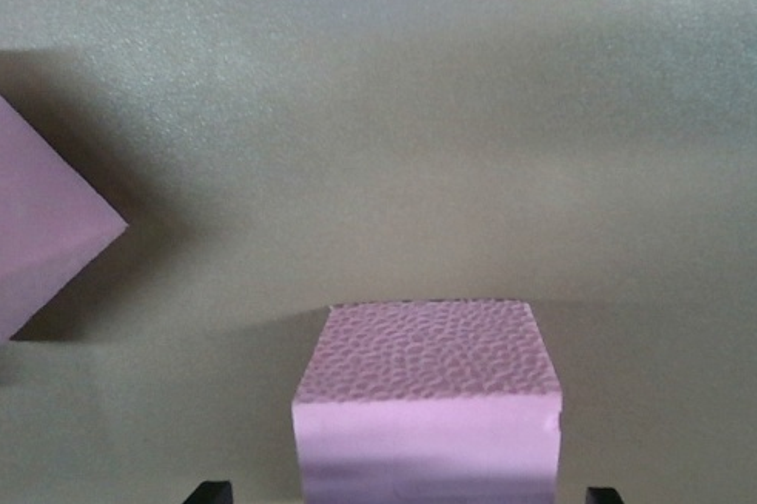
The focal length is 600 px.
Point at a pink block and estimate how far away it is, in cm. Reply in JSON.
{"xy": [424, 461], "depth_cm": 13.5}
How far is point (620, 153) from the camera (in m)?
0.172
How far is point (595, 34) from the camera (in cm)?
16.1
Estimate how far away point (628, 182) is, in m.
0.174
